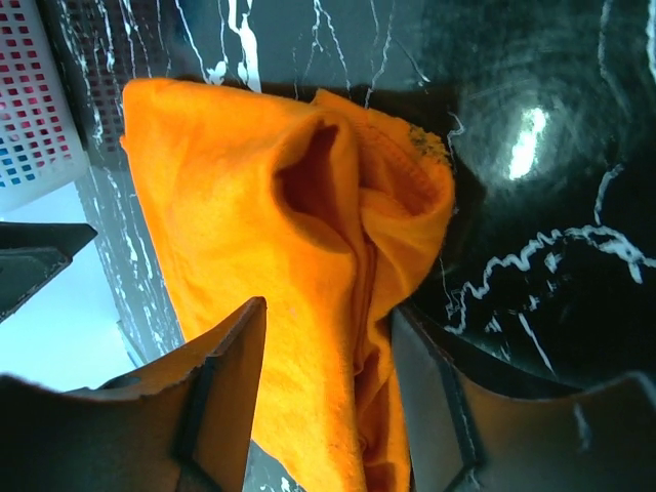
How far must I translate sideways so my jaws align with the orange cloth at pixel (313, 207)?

left by 0.4 centimetres

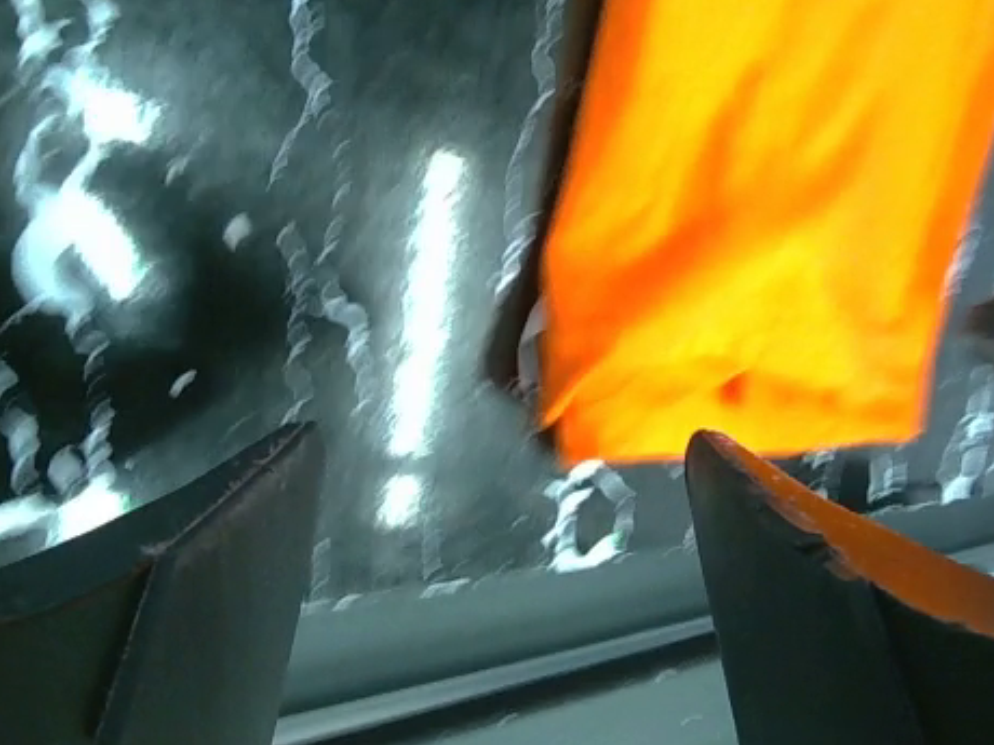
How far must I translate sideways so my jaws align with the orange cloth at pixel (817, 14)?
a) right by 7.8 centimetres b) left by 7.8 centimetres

a) right by 7.8 centimetres

